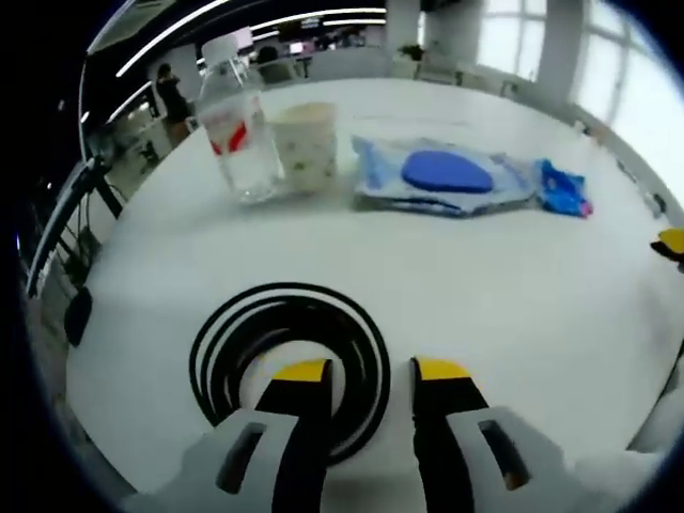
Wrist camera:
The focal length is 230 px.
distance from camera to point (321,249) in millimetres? 177
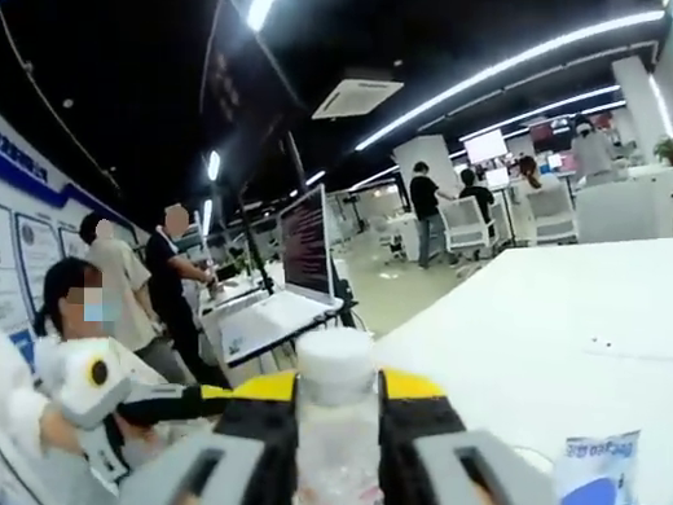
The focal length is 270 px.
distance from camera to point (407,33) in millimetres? 2116
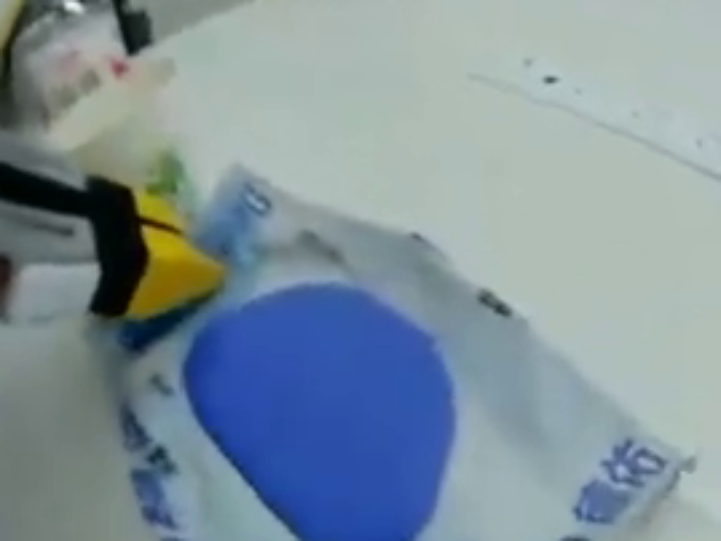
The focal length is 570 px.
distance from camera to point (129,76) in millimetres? 261
